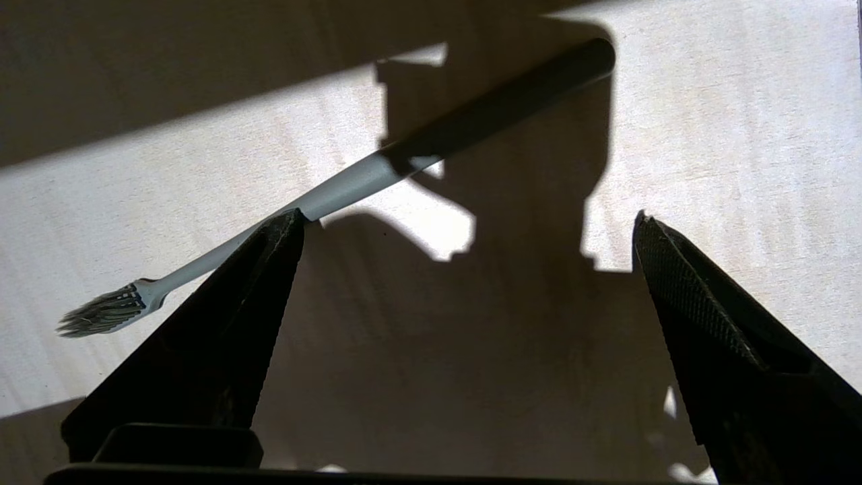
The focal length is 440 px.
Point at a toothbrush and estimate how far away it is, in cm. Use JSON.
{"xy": [349, 186], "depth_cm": 12.9}
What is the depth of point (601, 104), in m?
0.12
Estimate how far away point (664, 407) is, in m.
0.14
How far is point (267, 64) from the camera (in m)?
0.12
